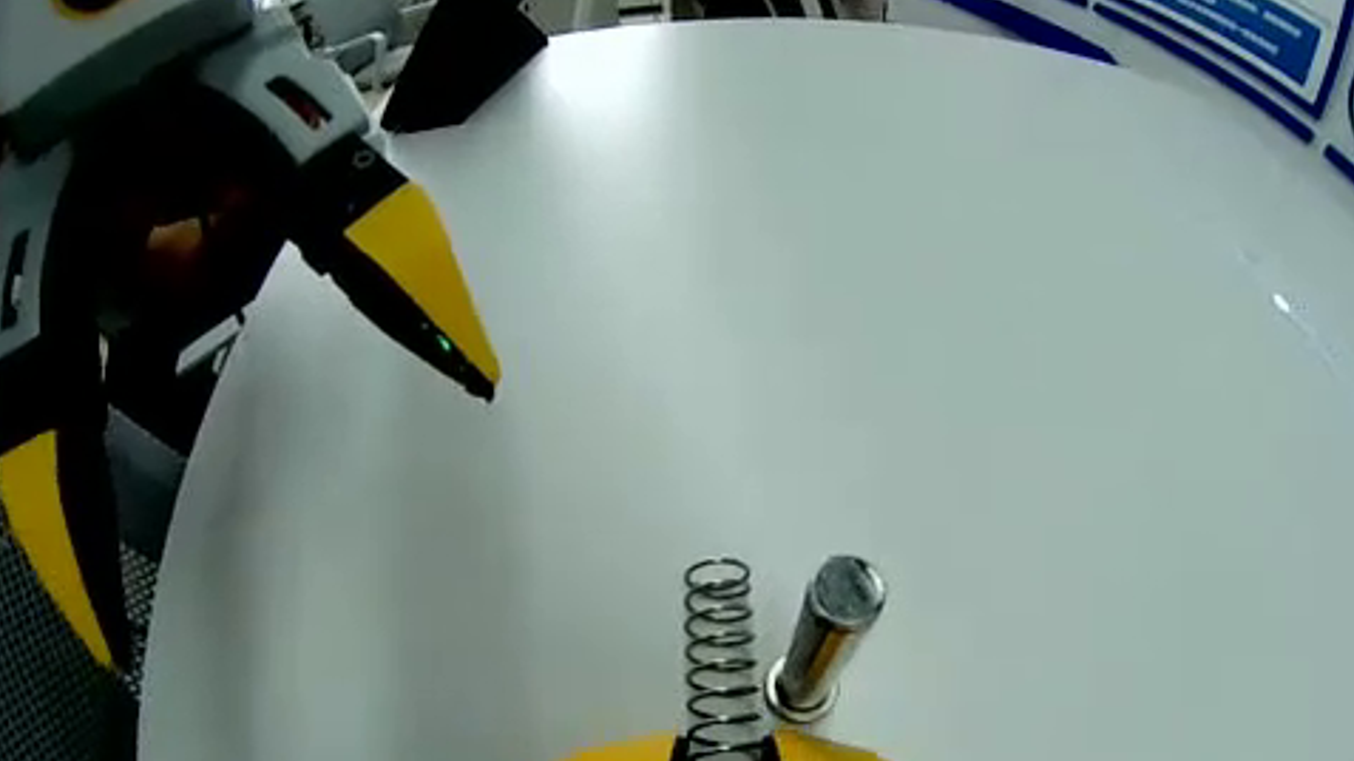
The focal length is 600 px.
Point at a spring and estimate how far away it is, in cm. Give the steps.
Pixel: (722, 620)
Opposite edges: (686, 674), (757, 670)
Span in the image = sqrt((757 - 686)**2 + (674 - 670)**2) = 71 px
Actual span ~ 1.6 cm
Depth = focal length * actual span / span in the image = 600 * 1.6 / 71 = 13.5 cm
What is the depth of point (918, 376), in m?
0.190
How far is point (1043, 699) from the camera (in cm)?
12.6
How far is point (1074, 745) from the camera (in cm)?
11.8
